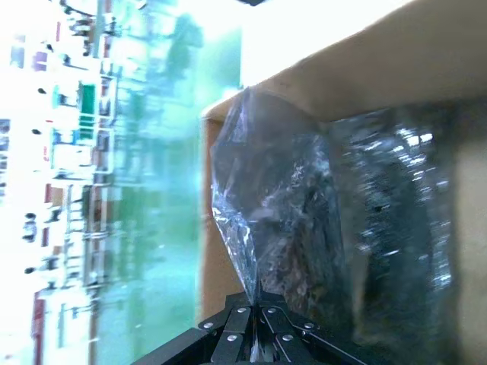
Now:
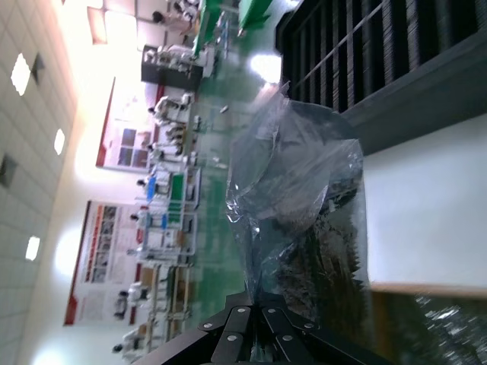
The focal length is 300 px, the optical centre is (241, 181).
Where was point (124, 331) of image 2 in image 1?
[36, 254]
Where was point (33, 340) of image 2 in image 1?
out of view
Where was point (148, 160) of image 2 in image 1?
[48, 63]
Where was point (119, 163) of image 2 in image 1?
[11, 64]
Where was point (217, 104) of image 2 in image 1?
[134, 0]
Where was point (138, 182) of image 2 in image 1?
[38, 91]
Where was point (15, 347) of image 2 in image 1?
out of view
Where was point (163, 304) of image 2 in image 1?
[79, 224]
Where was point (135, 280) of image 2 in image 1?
[45, 201]
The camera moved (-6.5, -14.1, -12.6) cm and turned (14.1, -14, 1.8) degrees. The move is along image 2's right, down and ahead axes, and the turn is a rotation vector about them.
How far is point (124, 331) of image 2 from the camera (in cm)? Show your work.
In image 1: (36, 254)
Lens distortion: small
Without the rotation = (36, 254) rotated by (-14.1, 14, -1.8) degrees = (120, 329)
Shift in x = 120 - 124 = -4 px, too small to triangulate
Depth by eye ≈ 681.8 cm
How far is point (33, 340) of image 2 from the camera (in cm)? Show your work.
In image 1: out of view, so can't triangulate
Depth by eye ≈ 625.2 cm
